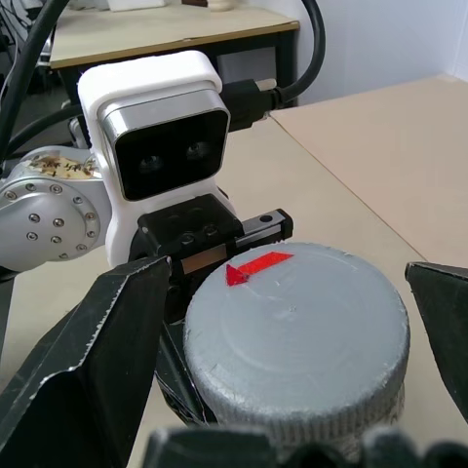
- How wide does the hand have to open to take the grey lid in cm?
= 4.8
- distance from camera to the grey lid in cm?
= 7.7
